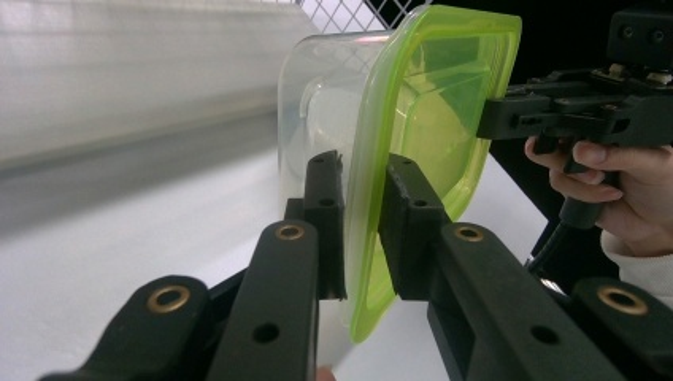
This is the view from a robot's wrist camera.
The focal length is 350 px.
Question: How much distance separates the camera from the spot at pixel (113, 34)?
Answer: 28.8 cm

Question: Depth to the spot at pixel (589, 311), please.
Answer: 5.9 cm

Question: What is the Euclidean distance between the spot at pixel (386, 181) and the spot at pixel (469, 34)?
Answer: 9.8 cm

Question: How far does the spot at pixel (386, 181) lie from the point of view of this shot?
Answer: 10.2 cm

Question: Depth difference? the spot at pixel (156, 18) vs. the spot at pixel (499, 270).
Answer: 25.7 cm

